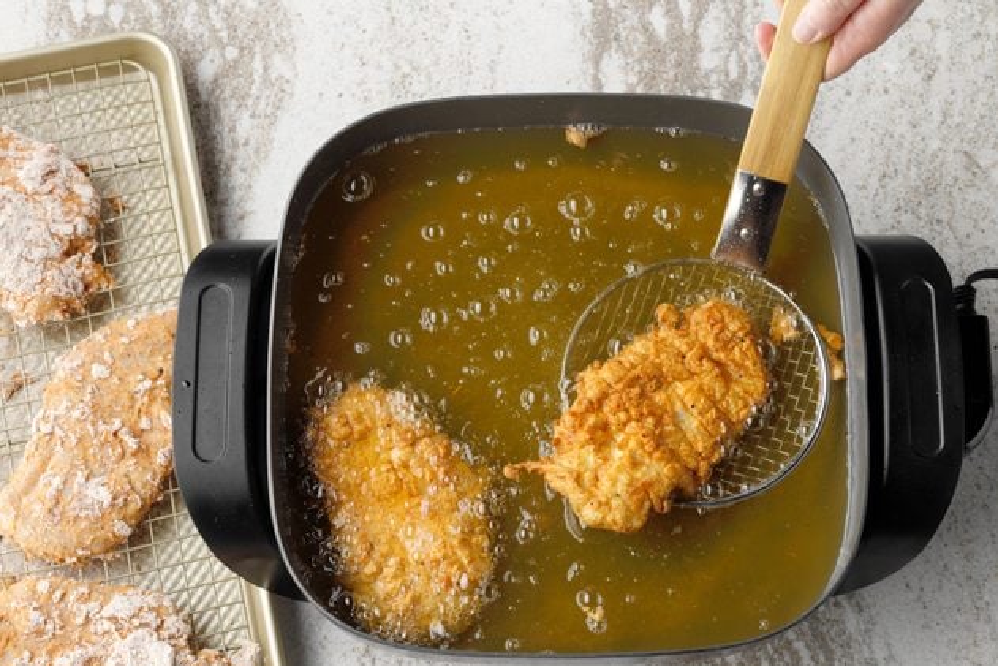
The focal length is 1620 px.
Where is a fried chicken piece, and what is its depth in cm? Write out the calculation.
Pixel: (404, 514)
Opposite edges: (353, 388), (448, 638)
Apparent size = √((448 − 353)² + (638 − 388)²) = 267 px
Physical size ≈ 13.9 cm
Distance from the camera = focal length × physical size ÷ apparent size = 1620 × 13.9 ÷ 267 = 84.3 cm
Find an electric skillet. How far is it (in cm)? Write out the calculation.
Pixel: (877, 317)
Opposite edges: (181, 355), (984, 355)
Apparent size = 984 − 181 = 803 px
Physical size ≈ 39.8 cm
Distance from the camera = focal length × physical size ÷ apparent size = 1620 × 39.8 ÷ 803 = 80.3 cm
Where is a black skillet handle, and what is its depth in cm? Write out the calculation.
Pixel: (226, 408)
Opposite edges: (217, 244), (236, 573)
Apparent size = √((236 − 217)² + (573 − 244)²) = 330 px
Physical size ≈ 16.2 cm
Distance from the camera = focal length × physical size ÷ apparent size = 1620 × 16.2 ÷ 330 = 79.5 cm
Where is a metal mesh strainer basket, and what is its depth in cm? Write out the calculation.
Pixel: (783, 361)
Opposite edges: (619, 282), (815, 437)
Apparent size = √((815 − 619)² + (437 − 282)²) = 250 px
Physical size ≈ 13.1 cm
Distance from the camera = focal length × physical size ÷ apparent size = 1620 × 13.1 ÷ 250 = 84.9 cm
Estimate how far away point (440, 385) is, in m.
0.85
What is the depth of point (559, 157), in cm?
86.1
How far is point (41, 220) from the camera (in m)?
0.91
